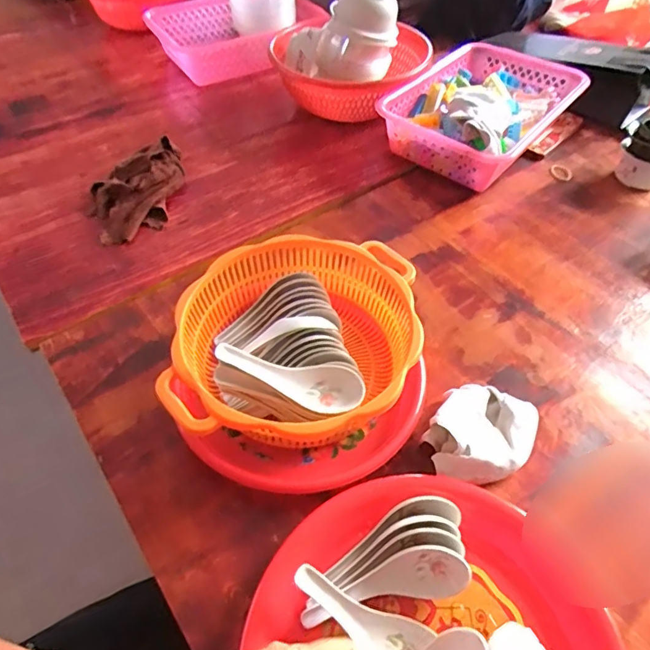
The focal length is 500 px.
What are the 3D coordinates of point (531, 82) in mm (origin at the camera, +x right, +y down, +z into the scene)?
(344, -403, 813)

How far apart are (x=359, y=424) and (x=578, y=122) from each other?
0.687 meters

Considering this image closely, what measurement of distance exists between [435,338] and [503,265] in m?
0.156

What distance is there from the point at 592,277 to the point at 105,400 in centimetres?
57.4

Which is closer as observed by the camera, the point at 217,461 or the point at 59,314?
the point at 217,461

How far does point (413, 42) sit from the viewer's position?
82.8 cm

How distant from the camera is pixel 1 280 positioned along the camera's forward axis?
0.618 metres

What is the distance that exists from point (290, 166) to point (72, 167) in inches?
13.15

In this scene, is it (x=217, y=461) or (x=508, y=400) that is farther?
(x=508, y=400)

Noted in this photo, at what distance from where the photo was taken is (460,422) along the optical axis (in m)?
0.441

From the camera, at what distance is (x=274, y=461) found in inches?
17.88

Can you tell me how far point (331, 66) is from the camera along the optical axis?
0.798m

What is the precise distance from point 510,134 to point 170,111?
580mm

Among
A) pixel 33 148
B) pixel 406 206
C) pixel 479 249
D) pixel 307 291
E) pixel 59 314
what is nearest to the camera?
pixel 307 291

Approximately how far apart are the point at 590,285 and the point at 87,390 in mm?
580

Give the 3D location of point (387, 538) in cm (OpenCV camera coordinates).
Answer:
(4.8, 16.3, 38.2)

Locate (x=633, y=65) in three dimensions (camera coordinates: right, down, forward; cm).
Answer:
(49.1, -41.2, 77.4)

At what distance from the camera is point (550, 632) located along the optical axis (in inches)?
14.50

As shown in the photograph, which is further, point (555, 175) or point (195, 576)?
point (555, 175)

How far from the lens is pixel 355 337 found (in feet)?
1.769

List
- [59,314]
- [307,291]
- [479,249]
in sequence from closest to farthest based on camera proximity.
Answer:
[307,291] < [59,314] < [479,249]

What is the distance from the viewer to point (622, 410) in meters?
0.491

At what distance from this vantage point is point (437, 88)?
0.772 metres
